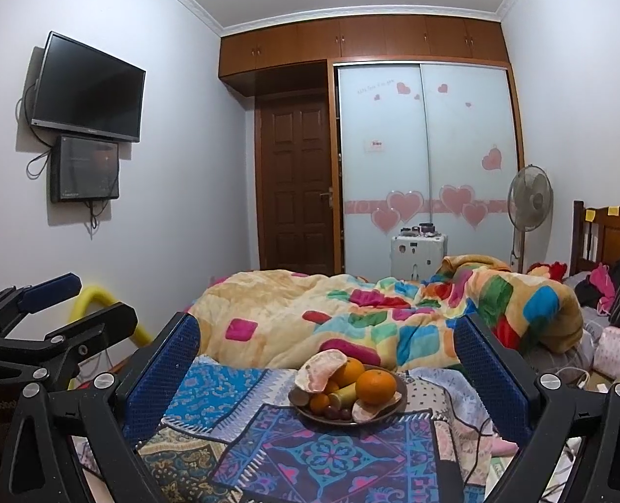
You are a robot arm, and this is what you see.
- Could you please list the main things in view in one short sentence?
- There is a bowl of fruit on patterned cloths, a bed with a colourful blanket, a wall-mounted TV, a fan, a wooden door and a wardrobe with heart designs.
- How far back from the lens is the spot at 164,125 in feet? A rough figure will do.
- roughly 6 ft
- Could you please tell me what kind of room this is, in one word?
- Bedroom
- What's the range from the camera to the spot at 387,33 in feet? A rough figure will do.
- roughly 6 ft
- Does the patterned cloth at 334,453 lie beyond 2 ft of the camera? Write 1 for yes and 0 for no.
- 0
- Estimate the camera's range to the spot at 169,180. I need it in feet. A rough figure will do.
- roughly 6 ft
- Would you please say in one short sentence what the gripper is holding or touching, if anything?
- The gripper doesn't appear to be holding anything, as its jaws are open.
